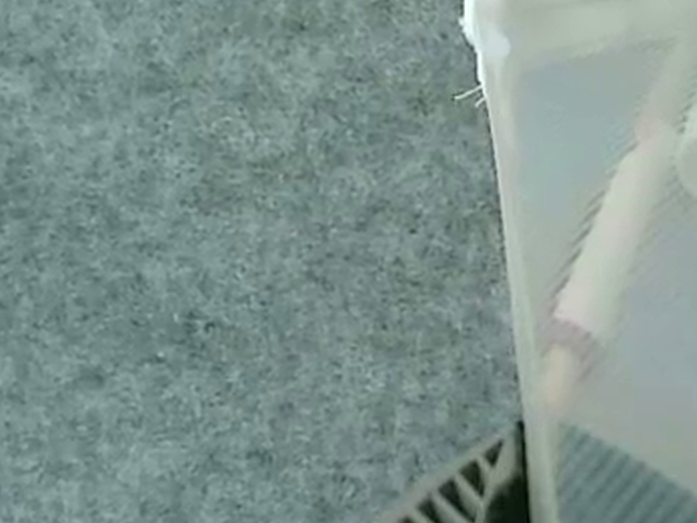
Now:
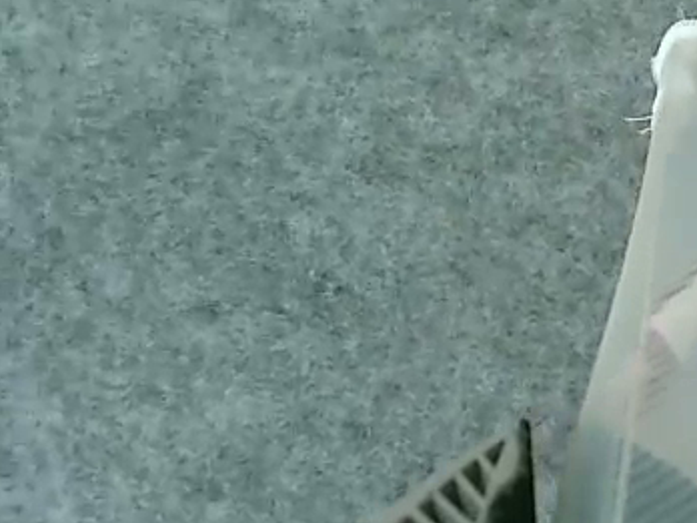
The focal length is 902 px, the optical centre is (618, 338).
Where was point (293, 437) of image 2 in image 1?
[205, 478]
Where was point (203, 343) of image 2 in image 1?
[96, 409]
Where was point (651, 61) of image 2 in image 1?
[458, 20]
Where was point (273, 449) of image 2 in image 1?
[189, 494]
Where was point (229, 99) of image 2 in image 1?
[51, 167]
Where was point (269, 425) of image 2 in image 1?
[180, 472]
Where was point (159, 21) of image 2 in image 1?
out of view
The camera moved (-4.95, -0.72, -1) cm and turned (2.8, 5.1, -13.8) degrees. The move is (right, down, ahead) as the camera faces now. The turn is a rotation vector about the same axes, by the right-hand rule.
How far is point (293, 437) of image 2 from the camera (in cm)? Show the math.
Match in image 1: (205, 478)
Lens distortion: small
With the camera's turn undone = (205, 478) rotated by (-2.8, -5.1, 13.8) degrees = (73, 412)
Disparity in x = 73 - 293 = -220 px
Pixels from centre = 73 - 618 = -545 px
Depth = (focal length * move right - pixels from centre * move ahead) / disparity = (902 * (-4.95) - (-545) * (-1)) / (-220) = (-4464.9 - 545) / (-220) = -5009.9 / (-220) = 22.8 cm
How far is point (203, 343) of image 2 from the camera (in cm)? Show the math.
Match in image 1: (96, 409)
Lens distortion: small
With the camera's turn undone = (96, 409) rotated by (-2.8, -5.1, 13.8) degrees = (-25, 314)
Disparity in x = -25 - 203 = -228 px
Pixels from centre = -25 - 618 = -643 px
Depth = (focal length * move right - pixels from centre * move ahead) / disparity = (902 * (-4.95) - (-643) * (-1)) / (-228) = (-4464.9 - 643) / (-228) = -5107.9 / (-228) = 22.4 cm
